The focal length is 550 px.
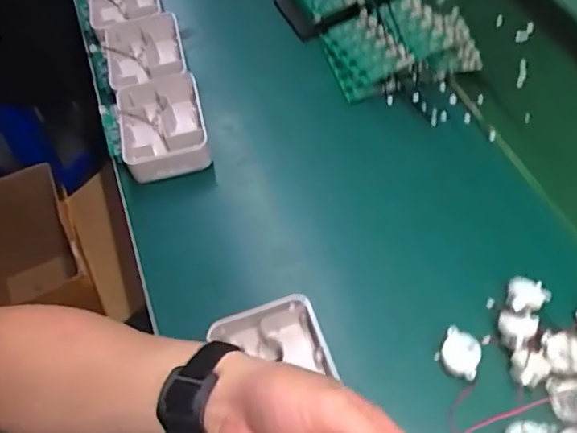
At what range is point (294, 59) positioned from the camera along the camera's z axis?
757 millimetres

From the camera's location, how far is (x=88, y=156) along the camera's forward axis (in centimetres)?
154.2

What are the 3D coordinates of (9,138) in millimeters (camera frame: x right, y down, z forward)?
(-761, -214, 1486)

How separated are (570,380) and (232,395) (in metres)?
0.318

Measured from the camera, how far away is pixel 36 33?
107.0 centimetres

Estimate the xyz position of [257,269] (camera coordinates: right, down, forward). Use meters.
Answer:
(-0.045, 0.078, 0.806)

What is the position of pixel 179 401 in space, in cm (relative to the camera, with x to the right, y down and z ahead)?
(-6.4, 10.9, 32.3)

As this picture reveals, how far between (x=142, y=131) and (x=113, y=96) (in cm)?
5.7

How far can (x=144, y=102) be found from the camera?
68.8 cm

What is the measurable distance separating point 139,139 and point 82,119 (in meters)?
0.892

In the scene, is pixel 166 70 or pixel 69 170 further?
pixel 69 170

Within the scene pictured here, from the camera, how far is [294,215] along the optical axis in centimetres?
76.6

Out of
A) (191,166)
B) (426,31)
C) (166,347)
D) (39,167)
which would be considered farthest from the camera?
(39,167)

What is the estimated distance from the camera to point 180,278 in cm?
80.0

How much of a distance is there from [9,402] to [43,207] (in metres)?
0.906

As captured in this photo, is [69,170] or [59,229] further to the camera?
[69,170]

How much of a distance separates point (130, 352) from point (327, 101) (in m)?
0.461

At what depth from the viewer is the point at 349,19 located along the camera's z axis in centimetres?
74.8

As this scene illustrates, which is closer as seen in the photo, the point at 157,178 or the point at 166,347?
the point at 166,347

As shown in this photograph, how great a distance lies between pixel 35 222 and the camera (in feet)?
3.977

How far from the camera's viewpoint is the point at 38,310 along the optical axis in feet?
1.357

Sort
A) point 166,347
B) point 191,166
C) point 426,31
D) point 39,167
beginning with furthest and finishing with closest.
point 39,167, point 426,31, point 191,166, point 166,347

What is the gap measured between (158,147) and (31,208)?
25.65 inches
